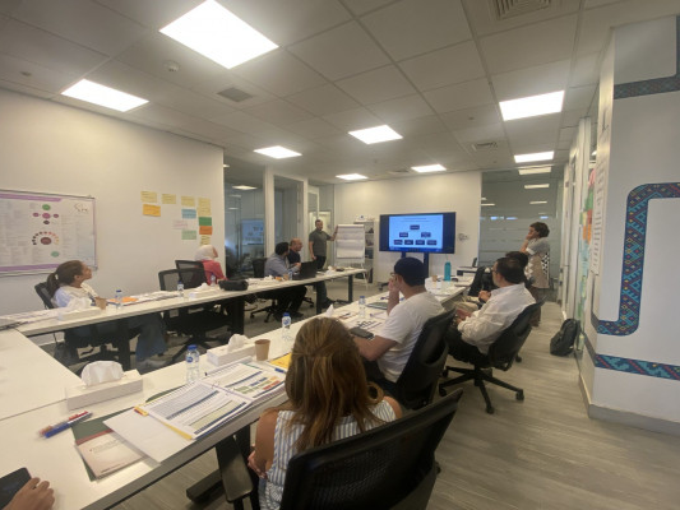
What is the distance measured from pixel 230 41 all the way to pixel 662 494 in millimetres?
3998

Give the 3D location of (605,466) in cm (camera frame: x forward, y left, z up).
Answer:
(179, -161, -128)

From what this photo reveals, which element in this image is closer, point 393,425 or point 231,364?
point 393,425

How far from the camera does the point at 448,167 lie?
662 cm

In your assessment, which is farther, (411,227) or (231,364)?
(411,227)

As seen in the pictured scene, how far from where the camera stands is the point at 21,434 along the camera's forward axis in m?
1.08

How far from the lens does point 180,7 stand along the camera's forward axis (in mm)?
2043

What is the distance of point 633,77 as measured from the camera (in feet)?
6.73

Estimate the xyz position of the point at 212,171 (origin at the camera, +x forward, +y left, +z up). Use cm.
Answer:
(524, 214, 142)

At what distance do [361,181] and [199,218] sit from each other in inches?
181

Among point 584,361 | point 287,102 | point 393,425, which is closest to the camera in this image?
point 393,425

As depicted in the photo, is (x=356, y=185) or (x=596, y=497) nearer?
(x=596, y=497)

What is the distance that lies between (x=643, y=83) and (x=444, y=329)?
220cm

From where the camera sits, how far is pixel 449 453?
6.31ft

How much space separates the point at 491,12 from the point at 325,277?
3.79 metres

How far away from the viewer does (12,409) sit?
123cm

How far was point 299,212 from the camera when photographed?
8.00 meters

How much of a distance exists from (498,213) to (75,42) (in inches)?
361

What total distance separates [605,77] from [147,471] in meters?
3.65

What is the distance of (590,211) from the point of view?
2.90m

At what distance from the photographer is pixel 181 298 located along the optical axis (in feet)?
10.6

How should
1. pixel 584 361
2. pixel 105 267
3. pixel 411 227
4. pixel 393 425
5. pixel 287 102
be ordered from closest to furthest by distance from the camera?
pixel 393 425
pixel 584 361
pixel 287 102
pixel 105 267
pixel 411 227

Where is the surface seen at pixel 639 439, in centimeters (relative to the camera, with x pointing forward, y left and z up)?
(200, -204, -125)
